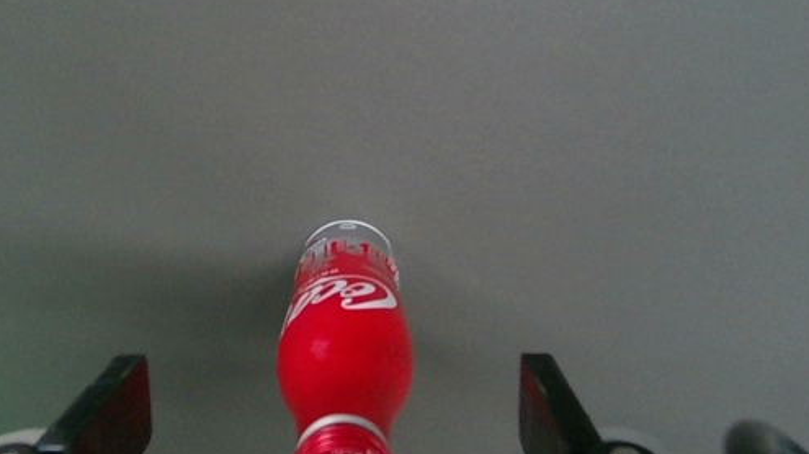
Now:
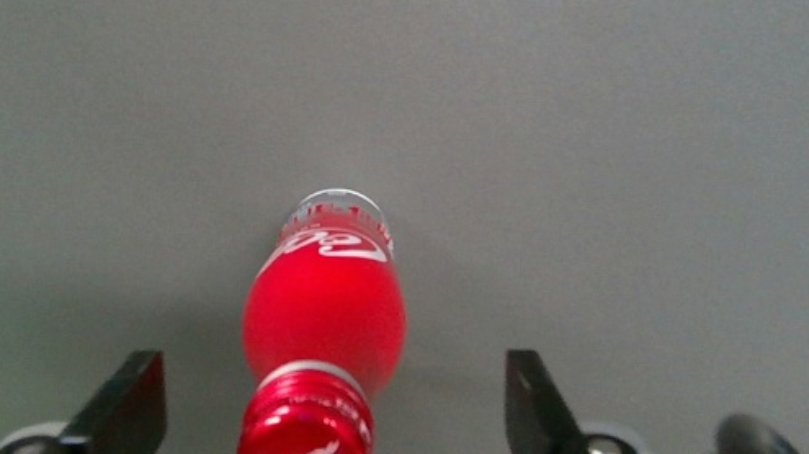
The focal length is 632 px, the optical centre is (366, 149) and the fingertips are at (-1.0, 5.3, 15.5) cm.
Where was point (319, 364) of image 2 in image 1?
[349, 417]
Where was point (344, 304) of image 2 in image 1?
[364, 356]
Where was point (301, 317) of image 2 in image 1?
[330, 371]
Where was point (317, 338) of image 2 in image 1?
[345, 392]
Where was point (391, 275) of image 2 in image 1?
[401, 317]
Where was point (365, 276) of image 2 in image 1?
[380, 326]
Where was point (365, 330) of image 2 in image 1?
[383, 379]
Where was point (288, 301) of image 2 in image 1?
[318, 355]
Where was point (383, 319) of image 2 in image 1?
[397, 365]
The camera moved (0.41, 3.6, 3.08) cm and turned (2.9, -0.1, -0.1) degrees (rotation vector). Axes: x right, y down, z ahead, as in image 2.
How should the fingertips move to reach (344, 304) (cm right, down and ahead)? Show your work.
In image 1: (364, 356)
Lens distortion: small
With the camera's turn undone = (364, 356) rotated by (-2.9, 0.1, 0.1) degrees = (365, 392)
Disparity in y = 392 - 304 = 88 px
Pixels from centre = 392 - 149 = 243 px
Depth = (focal length · move down - pixels from centre · move ahead) / disparity = (632 · 3.6 - 243 · 3.08) / 88 = (2275.2 - 748.44) / 88 = 1526.76 / 88 = 17.3 cm
Right of the camera = (x - centre x) · depth / focal length = (344 - 366) · 17.3 / 632 = -0.6 cm
Down from the camera = (y - centre y) · depth / focal length = (304 - 149) · 17.3 / 632 = 4.2 cm
From the fingertips = (right, down, depth) - fingertips = (-0.6, 4.2, 17.3) - (-1.0, 5.3, 15.5) = (0.4, -1.1, 1.8) cm
Between the fingers? no
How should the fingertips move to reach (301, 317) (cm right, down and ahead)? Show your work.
In image 1: (330, 371)
Lens distortion: small
With the camera's turn undone = (330, 371) rotated by (-2.9, 0.1, 0.1) degrees = (330, 408)
Disparity in y = 408 - 317 = 91 px
Pixels from centre = 408 - 149 = 259 px
Depth = (focal length · move down - pixels from centre · move ahead) / disparity = (632 · 3.6 - 259 · 3.08) / 91 = (2275.2 - 797.72) / 91 = 1477.48 / 91 = 16.2 cm
Right of the camera = (x - centre x) · depth / focal length = (301 - 366) · 16.2 / 632 = -1.7 cm
Down from the camera = (y - centre y) · depth / focal length = (317 - 149) · 16.2 / 632 = 4.3 cm
From the fingertips = (right, down, depth) - fingertips = (-1.7, 4.3, 16.2) - (-1.0, 5.3, 15.5) = (-0.7, -1.0, 0.7) cm
Between the fingers? maybe
